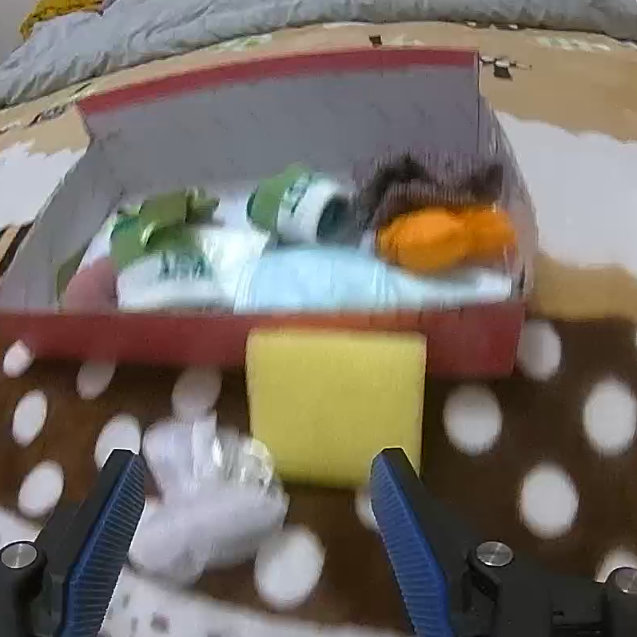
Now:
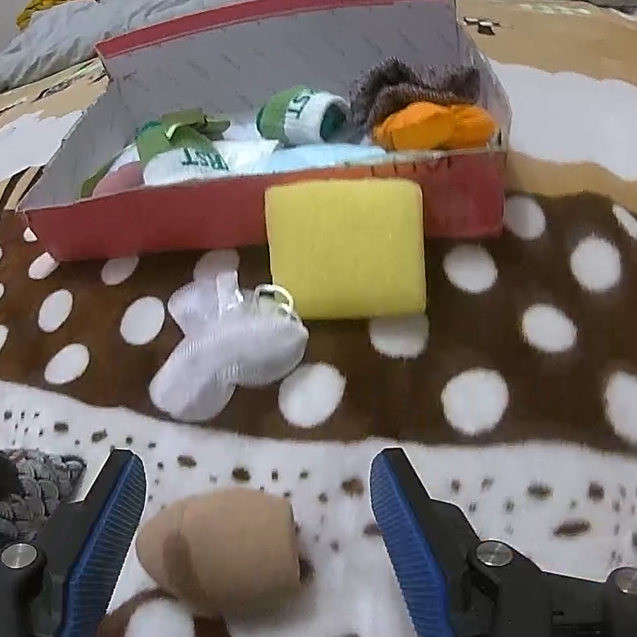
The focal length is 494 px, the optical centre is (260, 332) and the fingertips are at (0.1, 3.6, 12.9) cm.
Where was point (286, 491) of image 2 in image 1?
out of view
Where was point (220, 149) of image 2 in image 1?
[205, 243]
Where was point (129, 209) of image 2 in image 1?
[102, 326]
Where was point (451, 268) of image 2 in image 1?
[452, 418]
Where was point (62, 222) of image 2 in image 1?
[34, 326]
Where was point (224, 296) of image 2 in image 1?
[201, 451]
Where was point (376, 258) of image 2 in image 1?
[368, 424]
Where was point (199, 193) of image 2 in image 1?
[176, 322]
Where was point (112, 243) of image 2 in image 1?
[87, 348]
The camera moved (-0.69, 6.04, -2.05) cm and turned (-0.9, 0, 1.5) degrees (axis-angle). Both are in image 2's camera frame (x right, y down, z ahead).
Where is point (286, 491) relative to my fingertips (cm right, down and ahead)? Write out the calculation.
In image 1: out of view, so can't triangulate
Depth by eye ≈ 16.8 cm
Right of the camera ≈ 0.9 cm
Down from the camera ≈ 5.6 cm
From the fingertips = (right, down, depth) - fingertips = (0.9, 5.6, 16.8) - (0.1, 3.6, 12.9) = (0.8, 2.0, 3.9) cm
Would closing now pinch that exact spot? no
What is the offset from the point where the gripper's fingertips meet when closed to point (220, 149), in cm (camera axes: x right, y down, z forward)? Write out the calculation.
In image 1: (205, 243)
Lens distortion: too large to triangulate
Depth by eye ≈ 29.6 cm
Right of the camera ≈ -2.5 cm
Down from the camera ≈ -11.6 cm
From the fingertips = (right, down, depth) - fingertips = (-2.5, -11.6, 29.6) - (0.1, 3.6, 12.9) = (-2.6, -15.2, 16.7) cm
Would closing now pinch that exact spot? no
